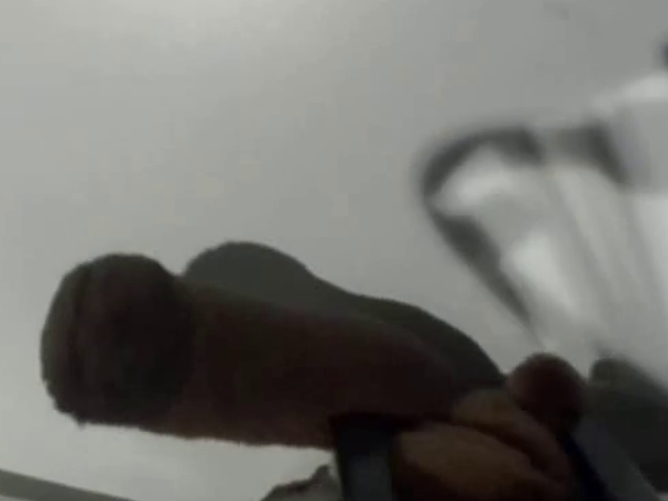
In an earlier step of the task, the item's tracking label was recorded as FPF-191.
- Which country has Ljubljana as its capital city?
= Slovenia
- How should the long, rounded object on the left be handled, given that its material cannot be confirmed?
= It should be gripped gently, with only as much force as is needed to hold it securely.
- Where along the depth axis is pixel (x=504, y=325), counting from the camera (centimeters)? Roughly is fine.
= 19
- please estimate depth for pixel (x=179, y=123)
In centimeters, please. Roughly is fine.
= 19
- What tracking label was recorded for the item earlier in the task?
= The recorded tracking label was FPF-191.
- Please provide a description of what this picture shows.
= The picture shows a dark brownish, elongated object with a rounded end in front of a plain grey background, with a blurred, pale, dark-edged object at the right.
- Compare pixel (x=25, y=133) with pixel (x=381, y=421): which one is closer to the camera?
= pixel (x=381, y=421)
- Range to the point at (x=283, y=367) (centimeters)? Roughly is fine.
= 16
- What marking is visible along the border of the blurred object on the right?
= A dark, uneven outline runs along part of its border.
